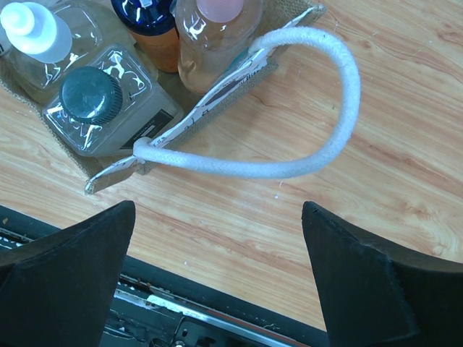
<question>how much further forward from the gripper tips to the white-capped bottle at (34, 29)
Report lengths in centimeters. No need to be exact. Digits only.</question>
<answer>8</answer>
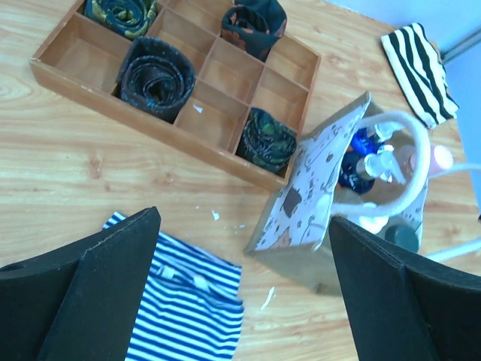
<question>how much further forward from the gripper tips to the blue-and-white striped cloth at (187, 301)
Report lengths in centimeters. No need to be exact. Digits only.</question>
<answer>3</answer>
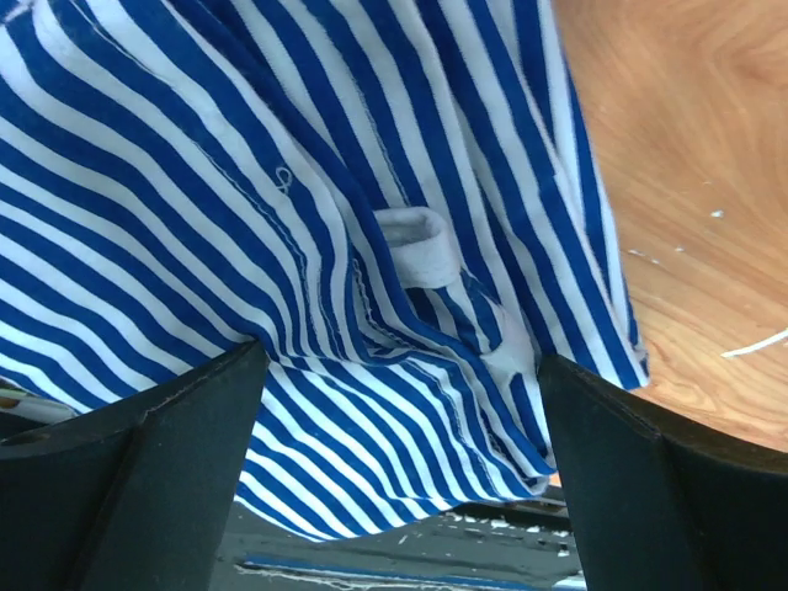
<question>how much further forward from the gripper tips to the blue-striped cloth at (248, 185)
Report lengths in centimeters. No need to be exact. Digits only.</question>
<answer>1</answer>
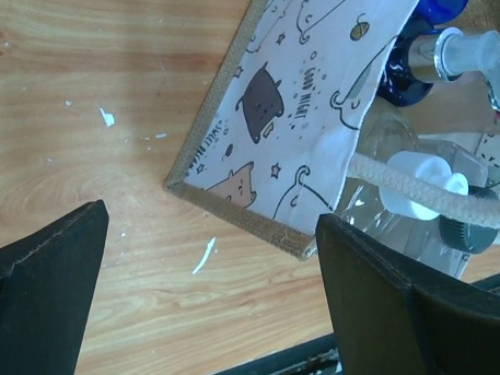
<question>how much further forward from the gripper tips to the bag at (315, 107)
Report lengths in centimeters. No need to be exact. Digits only.</question>
<answer>9</answer>
